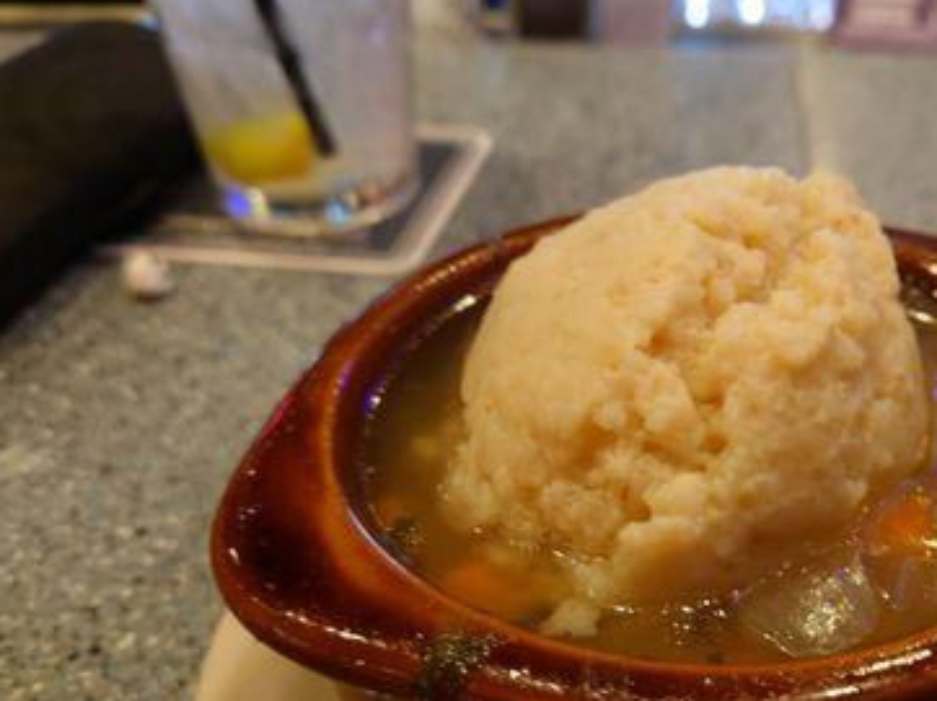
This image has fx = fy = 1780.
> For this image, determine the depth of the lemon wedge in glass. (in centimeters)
about 49.8 centimeters
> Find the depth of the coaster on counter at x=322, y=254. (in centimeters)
about 50.5 centimeters
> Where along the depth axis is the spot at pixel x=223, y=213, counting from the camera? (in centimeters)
about 52.6 centimeters
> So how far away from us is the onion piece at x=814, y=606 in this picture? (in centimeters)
about 28.9 centimeters
